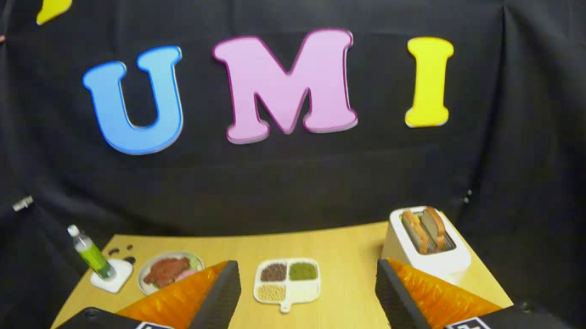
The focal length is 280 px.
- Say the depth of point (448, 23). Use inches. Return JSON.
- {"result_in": 24}
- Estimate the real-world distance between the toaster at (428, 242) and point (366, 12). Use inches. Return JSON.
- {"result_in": 25}
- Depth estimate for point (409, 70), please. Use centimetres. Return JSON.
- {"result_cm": 67}
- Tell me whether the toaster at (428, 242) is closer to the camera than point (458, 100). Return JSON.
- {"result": true}
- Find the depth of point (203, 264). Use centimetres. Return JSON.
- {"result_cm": 71}
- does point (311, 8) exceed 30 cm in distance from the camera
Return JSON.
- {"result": true}
